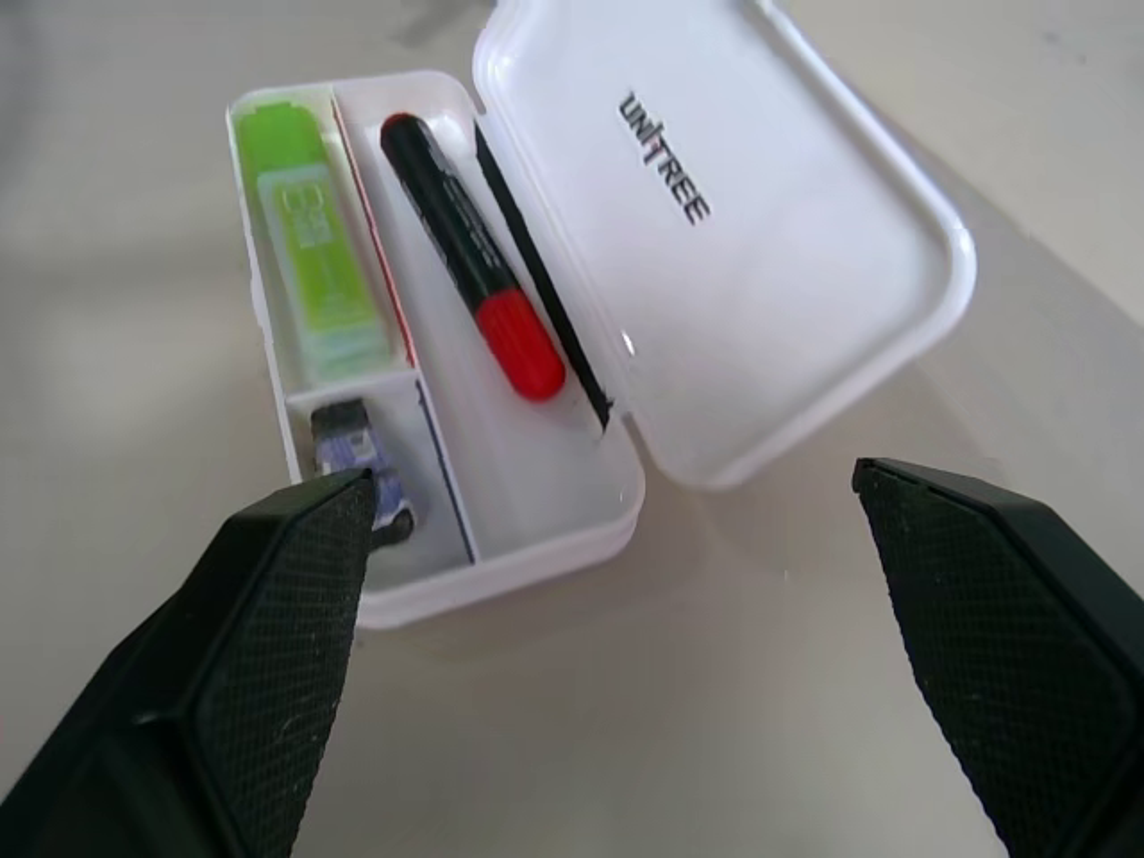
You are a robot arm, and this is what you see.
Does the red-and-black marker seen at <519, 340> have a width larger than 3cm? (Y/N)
N
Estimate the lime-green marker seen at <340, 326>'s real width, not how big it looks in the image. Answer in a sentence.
The estimated width of the lime-green marker seen at <340, 326> is 2.4cm.
